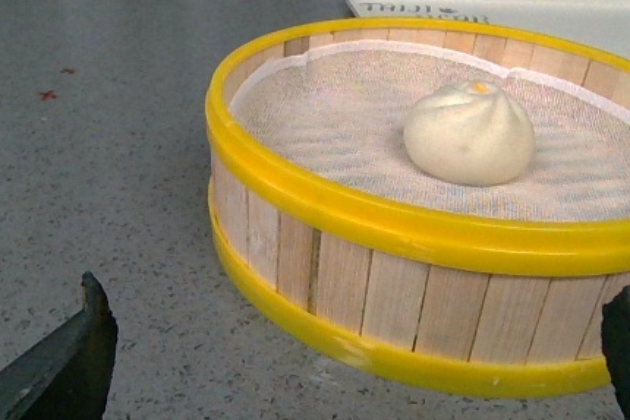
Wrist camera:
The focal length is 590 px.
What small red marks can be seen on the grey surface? Small red crosses
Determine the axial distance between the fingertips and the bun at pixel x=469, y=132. About 15.3 cm.
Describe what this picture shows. A pale pleated bun sits on a cloth liner in a round wooden steamer basket with yellow rims, on a speckled grey surface between two dark gripper fingers.
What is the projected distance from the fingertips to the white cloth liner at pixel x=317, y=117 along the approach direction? About 21.2 cm.
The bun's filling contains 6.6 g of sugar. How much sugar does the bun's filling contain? The bun's filling contains 6.6 g of sugar.
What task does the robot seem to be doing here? Handling a bun in a steamer
